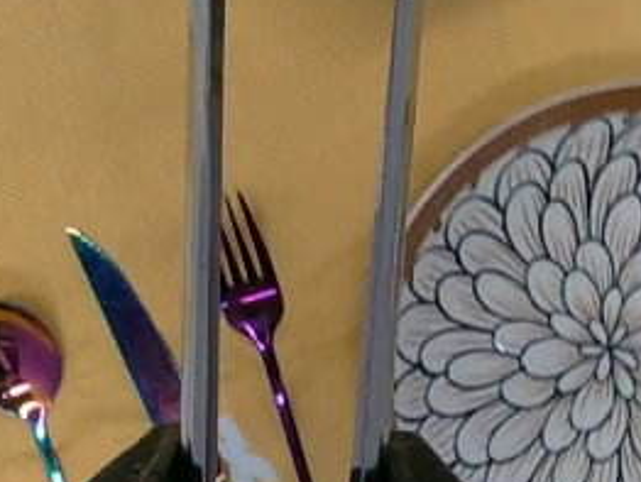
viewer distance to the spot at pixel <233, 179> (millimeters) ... 371
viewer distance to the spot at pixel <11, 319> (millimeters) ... 345
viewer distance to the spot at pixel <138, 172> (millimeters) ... 368
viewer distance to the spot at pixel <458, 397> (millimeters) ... 379
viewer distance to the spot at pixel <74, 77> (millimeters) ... 363
